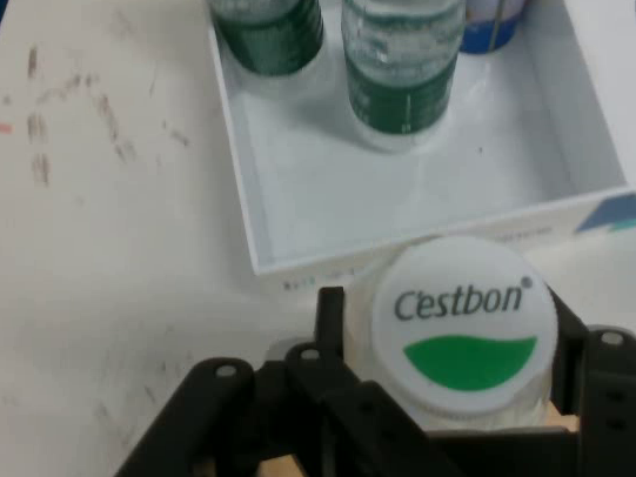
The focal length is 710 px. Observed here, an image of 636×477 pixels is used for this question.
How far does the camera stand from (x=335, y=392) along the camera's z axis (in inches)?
4.78

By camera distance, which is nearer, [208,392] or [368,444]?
[368,444]

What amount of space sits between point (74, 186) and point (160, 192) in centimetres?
5.8

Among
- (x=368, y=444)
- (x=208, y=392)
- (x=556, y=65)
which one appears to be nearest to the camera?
(x=368, y=444)

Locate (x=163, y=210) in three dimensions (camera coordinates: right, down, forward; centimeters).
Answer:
(-9.9, -1.8, 45.9)

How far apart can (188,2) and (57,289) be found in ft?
0.715

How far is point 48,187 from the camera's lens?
470 millimetres

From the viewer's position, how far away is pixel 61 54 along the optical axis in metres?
0.498

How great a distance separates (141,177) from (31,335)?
0.392ft

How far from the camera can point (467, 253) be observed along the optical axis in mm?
161

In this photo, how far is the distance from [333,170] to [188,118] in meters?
0.106

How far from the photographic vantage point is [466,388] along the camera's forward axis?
0.490 feet

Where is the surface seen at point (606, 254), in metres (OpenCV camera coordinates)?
(0.173, 0.010, 0.430)

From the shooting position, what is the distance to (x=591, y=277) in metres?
0.427

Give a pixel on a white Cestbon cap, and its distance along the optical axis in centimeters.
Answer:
(462, 327), 15.4 centimeters

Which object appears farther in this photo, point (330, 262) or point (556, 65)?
point (556, 65)

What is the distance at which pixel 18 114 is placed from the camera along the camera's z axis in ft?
1.599

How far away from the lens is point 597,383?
0.123 meters
